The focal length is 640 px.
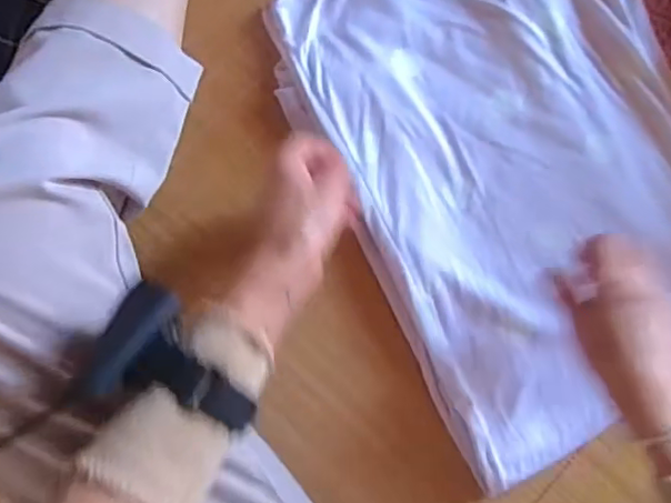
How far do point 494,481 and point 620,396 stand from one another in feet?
0.52

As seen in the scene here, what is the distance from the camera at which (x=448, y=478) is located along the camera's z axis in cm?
55.3

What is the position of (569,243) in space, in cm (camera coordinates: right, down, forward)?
(20.9, -0.7, 54.6)

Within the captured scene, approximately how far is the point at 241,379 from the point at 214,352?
2.3 cm

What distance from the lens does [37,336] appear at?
1.319ft

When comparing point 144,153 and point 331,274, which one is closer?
point 144,153

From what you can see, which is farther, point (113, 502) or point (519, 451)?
point (519, 451)

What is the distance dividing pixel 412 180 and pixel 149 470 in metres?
0.31

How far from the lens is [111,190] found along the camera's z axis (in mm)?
467

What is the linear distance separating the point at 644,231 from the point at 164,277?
0.42 meters

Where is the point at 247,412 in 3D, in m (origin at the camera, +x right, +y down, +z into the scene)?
(-0.051, 0.095, 0.397)

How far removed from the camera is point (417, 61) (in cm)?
55.2

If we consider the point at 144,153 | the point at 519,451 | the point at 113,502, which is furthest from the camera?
the point at 519,451

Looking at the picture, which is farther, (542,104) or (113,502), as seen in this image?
(542,104)

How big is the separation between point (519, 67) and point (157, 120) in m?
0.31

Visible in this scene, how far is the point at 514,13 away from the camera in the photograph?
0.55 m

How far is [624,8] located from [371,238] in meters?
0.32

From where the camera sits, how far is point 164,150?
0.49 metres

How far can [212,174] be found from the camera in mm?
572

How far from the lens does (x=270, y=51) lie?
574 mm

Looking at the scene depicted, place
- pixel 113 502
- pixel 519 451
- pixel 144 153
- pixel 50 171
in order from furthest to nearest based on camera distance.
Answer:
pixel 519 451 → pixel 144 153 → pixel 50 171 → pixel 113 502

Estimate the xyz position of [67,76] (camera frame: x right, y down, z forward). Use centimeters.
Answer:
(-18.3, -12.2, 45.5)

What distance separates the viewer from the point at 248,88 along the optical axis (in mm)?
571
